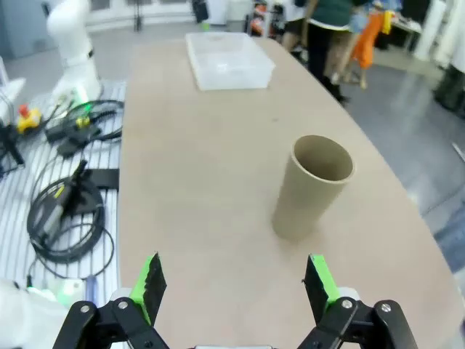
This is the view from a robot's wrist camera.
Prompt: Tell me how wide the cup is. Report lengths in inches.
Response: approx. 3 inches

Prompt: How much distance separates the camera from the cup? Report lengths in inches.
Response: approx. 12 inches

